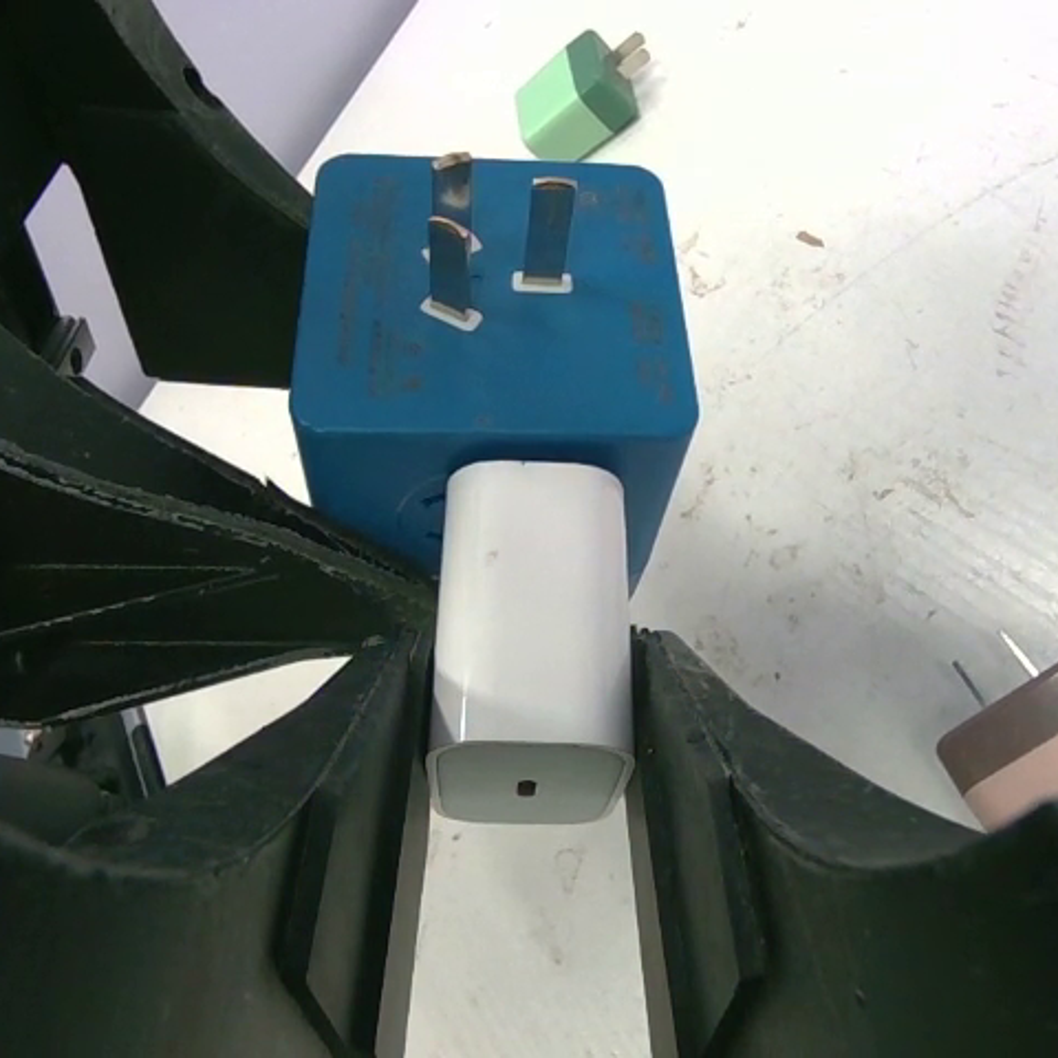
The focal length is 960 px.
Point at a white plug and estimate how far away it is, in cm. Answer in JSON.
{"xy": [530, 721], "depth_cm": 11.8}
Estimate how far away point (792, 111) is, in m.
0.346
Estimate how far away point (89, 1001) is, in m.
0.044
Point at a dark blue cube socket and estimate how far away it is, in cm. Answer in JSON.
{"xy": [426, 397], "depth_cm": 13.8}
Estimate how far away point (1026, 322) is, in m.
0.258
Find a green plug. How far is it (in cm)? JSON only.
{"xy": [576, 100], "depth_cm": 39.1}
